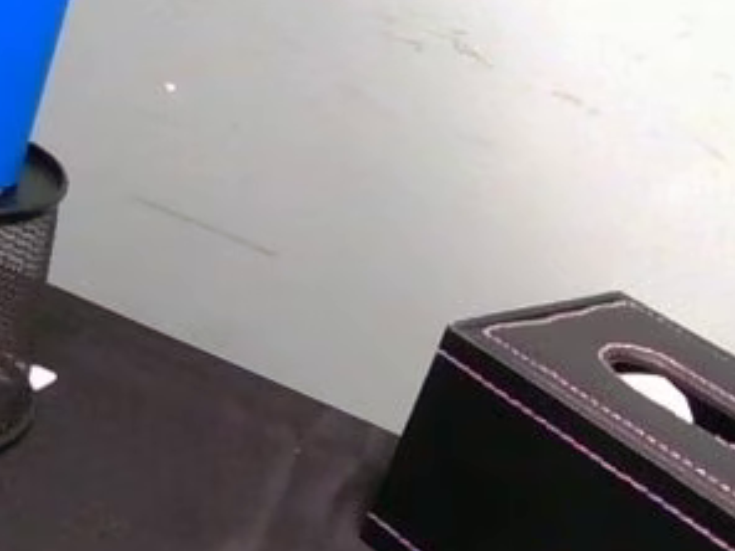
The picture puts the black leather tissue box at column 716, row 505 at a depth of 11.1 inches.
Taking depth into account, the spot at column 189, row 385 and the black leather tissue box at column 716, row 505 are 9.2 inches apart.
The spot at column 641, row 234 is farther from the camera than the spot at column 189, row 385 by 9.1 inches.
